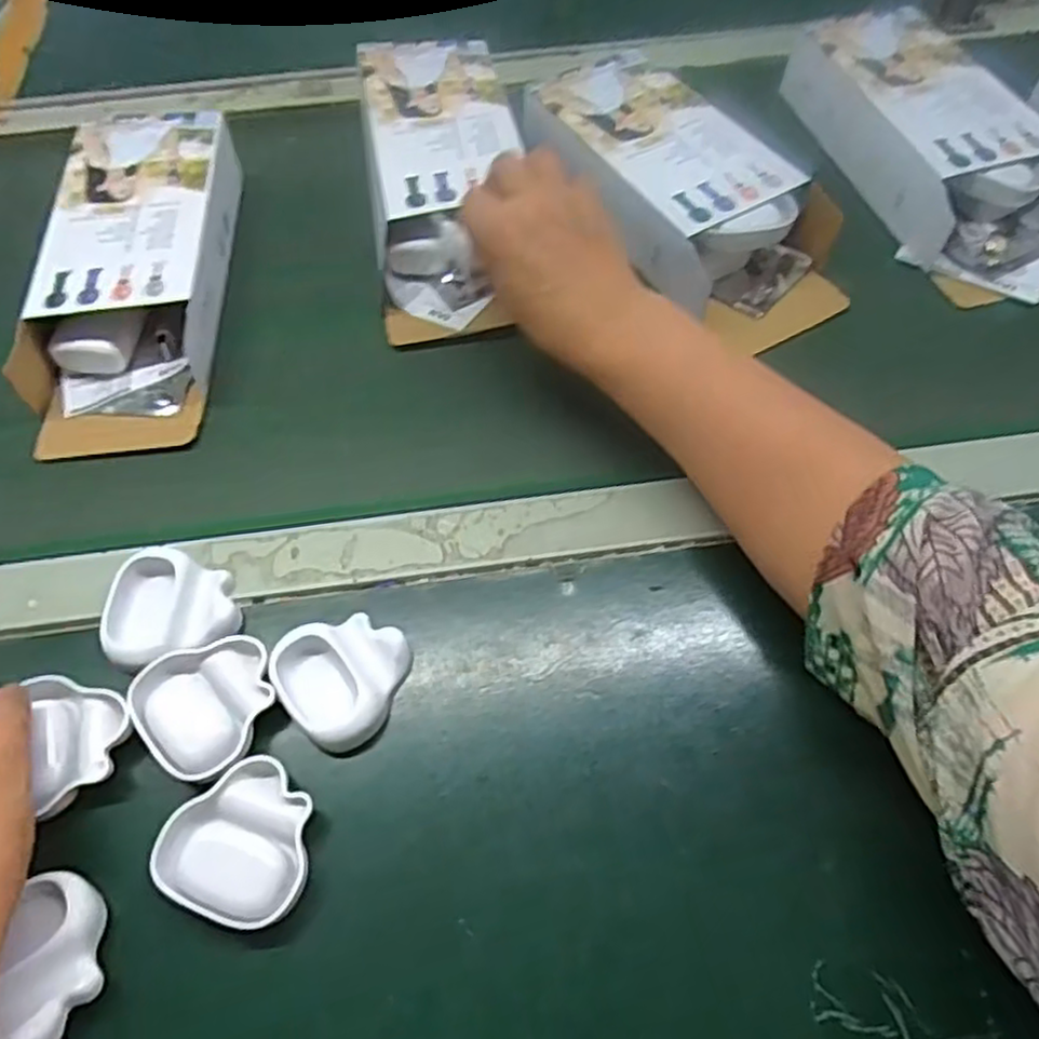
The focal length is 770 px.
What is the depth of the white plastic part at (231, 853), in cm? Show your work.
Edge pixels: (248, 757), (248, 931)
Real span ≈ 7.5 cm
Apparent span = 931 − 757 = 174 px
Distance from the camera = focal length × real span / apparent span = 770 × 7.5 / 174 = 33.2 cm
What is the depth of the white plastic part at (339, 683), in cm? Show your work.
Edge pixels: (267, 667), (411, 667)
Real span ≈ 6.8 cm
Apparent span = 411 − 267 = 144 px
Distance from the camera = focal length × real span / apparent span = 770 × 6.8 / 144 = 36.4 cm
